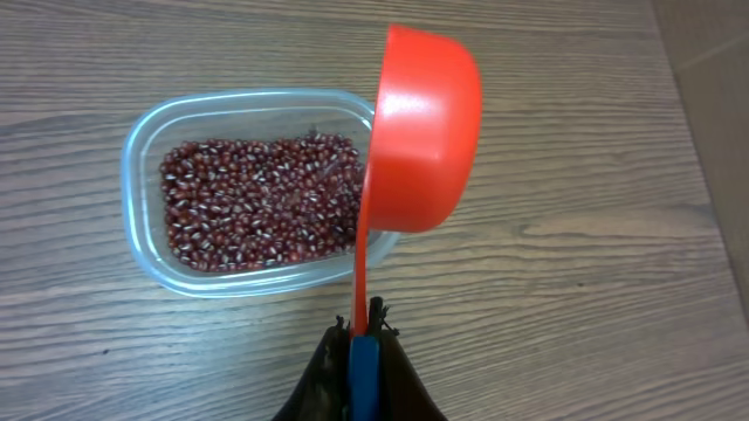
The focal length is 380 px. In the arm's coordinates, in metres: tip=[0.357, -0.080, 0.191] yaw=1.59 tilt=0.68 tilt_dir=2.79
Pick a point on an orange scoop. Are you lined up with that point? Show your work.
Orange scoop: at (427, 111)
Where the gripper would land if it went straight down: (296, 304)
Gap right in the picture: about 0.014 m
Gap up in the picture: about 0.063 m
Picture right, in the arm's axes = (cos(yaw), sin(yaw)) = (cos(1.59), sin(1.59)) = (-0.019, 1.000)
Picture up, in the arm's axes = (-sin(yaw), cos(yaw)) = (-1.000, -0.019)
Move = gap right * picture right + gap up * picture up = 0.014 * (-0.019, 1.000) + 0.063 * (-1.000, -0.019) = (-0.063, 0.013) m
New position = tip + move = (0.357, -0.080) + (-0.063, 0.013) = (0.294, -0.067) m
Length of the move = sqrt((-0.063)^2 + 0.013^2) = 0.064 m
Lined up (within 0.02 m)? 0.064 >= 0.02, so no
